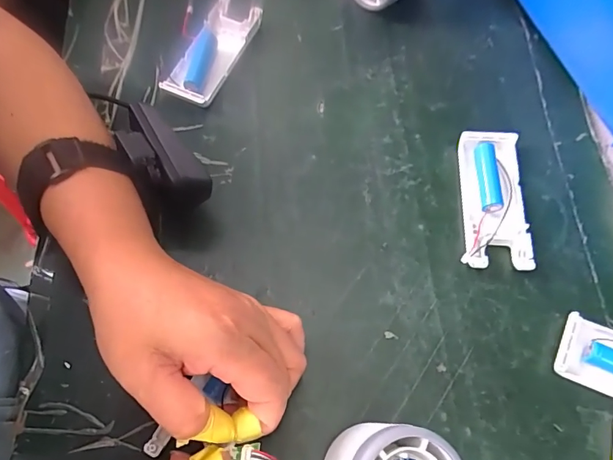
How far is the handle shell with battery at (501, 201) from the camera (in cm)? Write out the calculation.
Opposite edges: (478, 131), (482, 269)
True size ≈ 9.5 cm
Size in pixels = √((482 − 478)² + (269 − 131)²) = 138 px
Focal length ≈ 440 px
Distance = focal length × true size / size in pixels = 440 × 9.5 / 138 = 30.3 cm
